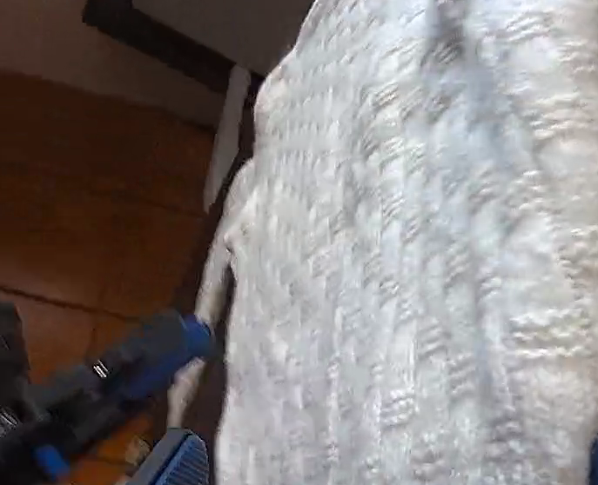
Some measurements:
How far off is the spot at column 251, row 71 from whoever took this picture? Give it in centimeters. 127.7
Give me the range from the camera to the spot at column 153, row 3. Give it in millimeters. 1209
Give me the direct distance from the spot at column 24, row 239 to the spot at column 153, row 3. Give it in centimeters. 72.8
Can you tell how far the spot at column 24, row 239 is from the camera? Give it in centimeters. 139.7
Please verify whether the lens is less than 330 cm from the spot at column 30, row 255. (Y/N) Y.
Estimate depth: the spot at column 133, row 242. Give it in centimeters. 153.1
